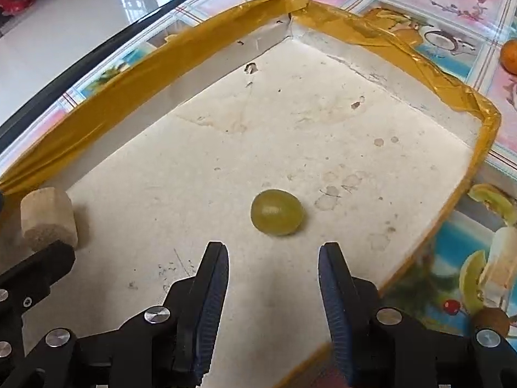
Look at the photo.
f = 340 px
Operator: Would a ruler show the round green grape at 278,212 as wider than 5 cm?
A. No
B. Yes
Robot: A.
